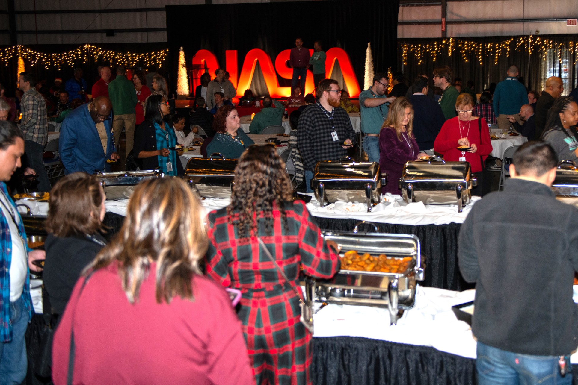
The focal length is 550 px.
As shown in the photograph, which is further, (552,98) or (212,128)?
(552,98)

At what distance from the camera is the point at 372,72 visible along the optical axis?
1199 cm

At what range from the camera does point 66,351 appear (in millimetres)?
1155

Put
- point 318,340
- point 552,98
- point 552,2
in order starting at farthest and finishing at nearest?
1. point 552,2
2. point 552,98
3. point 318,340

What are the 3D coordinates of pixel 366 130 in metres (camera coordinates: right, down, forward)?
(0.71, -0.57, 4.98)

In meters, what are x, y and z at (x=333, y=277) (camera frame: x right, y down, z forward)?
(0.17, 0.32, 2.06)

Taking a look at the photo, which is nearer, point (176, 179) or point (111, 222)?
point (176, 179)

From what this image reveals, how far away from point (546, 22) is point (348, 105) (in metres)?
6.80

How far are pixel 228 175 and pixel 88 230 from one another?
185 centimetres

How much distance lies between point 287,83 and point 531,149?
1137 cm

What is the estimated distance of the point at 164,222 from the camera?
1.10 meters

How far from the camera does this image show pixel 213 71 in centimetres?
1300

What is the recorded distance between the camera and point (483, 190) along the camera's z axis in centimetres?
554

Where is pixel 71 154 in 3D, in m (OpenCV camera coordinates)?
(-1.55, -0.27, 3.92)

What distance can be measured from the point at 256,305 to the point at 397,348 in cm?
62

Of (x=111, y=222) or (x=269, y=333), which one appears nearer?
(x=269, y=333)

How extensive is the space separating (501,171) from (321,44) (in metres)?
7.05

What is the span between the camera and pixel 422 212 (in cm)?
318

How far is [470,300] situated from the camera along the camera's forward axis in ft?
7.08

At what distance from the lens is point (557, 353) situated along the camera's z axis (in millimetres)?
1477

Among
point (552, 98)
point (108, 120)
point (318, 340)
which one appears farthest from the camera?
point (552, 98)

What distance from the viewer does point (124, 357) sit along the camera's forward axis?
107 cm

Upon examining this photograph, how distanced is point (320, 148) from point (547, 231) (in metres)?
2.59
